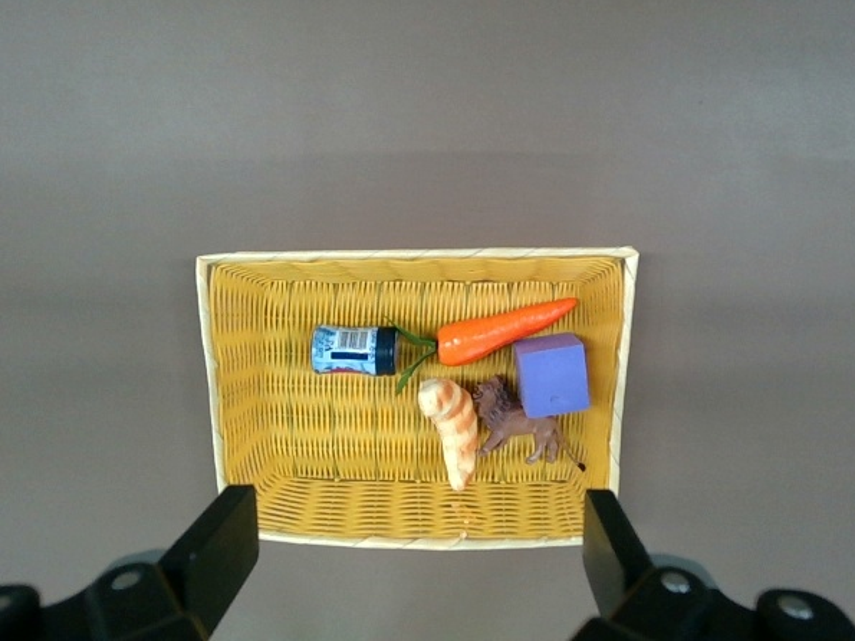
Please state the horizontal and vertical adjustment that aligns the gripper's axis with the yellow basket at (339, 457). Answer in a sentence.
Shift 4.4 inches to the left and 5.9 inches down.
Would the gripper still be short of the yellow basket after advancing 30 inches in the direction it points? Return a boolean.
false
